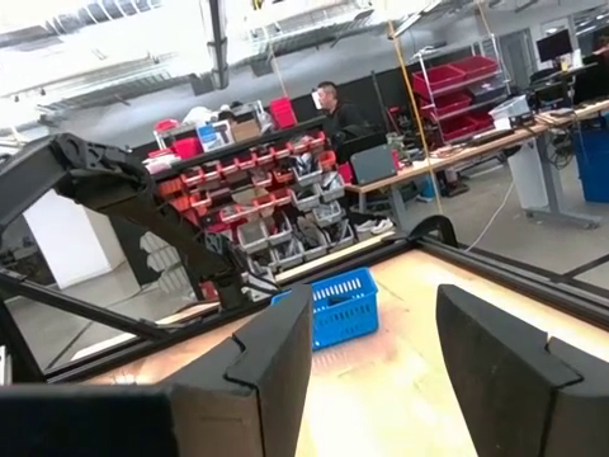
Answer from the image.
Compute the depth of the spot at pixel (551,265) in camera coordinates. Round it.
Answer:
8 ft
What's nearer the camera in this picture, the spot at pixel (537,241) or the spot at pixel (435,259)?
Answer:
The spot at pixel (435,259)
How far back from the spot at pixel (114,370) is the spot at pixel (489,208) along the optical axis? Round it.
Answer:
10 ft
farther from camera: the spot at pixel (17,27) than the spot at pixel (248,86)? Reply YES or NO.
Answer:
NO
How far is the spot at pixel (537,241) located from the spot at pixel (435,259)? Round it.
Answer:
8 ft
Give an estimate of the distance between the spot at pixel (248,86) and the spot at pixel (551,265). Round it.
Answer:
13 ft
